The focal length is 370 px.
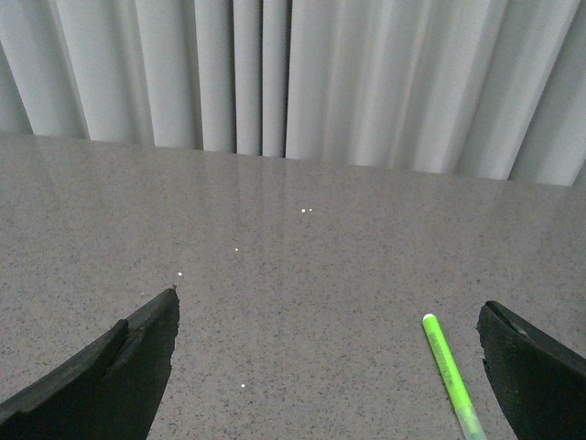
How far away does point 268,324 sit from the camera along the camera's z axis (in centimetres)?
37.1

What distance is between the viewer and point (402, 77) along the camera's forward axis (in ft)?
2.135

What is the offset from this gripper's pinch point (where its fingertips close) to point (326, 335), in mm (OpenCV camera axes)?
(24, 87, 260)

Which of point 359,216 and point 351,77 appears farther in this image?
point 351,77

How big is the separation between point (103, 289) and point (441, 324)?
0.368m

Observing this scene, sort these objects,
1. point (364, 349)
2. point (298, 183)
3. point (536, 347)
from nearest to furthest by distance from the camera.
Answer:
point (536, 347)
point (364, 349)
point (298, 183)

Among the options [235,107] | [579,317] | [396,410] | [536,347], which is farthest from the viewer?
[235,107]

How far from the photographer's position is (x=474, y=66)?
1.984 feet

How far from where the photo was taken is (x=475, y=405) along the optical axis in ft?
0.997

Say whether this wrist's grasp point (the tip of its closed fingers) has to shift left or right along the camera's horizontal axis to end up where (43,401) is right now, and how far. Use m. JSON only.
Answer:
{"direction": "left", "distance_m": 0.050}

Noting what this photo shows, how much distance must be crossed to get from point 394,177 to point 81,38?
614mm

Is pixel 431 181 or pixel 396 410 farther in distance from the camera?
pixel 431 181

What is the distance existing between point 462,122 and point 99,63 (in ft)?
2.242

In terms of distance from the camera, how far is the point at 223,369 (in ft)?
1.062

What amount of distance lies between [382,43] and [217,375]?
560 mm

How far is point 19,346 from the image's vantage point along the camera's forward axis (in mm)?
335

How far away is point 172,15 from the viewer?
0.611 meters

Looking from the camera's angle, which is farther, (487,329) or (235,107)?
(235,107)

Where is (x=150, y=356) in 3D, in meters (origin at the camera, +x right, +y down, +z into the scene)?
(-0.032, 0.030, 0.083)

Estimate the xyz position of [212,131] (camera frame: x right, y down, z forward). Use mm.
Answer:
(-157, -184, 720)

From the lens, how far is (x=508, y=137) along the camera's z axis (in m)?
0.662

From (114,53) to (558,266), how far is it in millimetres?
802

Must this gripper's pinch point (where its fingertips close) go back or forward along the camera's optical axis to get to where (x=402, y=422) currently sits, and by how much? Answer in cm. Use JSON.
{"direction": "forward", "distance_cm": 18.8}

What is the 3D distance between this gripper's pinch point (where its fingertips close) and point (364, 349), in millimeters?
272

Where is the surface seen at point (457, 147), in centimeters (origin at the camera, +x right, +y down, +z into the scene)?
(31.8, -15.1, 70.3)

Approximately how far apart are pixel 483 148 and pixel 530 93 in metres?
0.120

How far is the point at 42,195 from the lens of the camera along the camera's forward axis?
0.576m
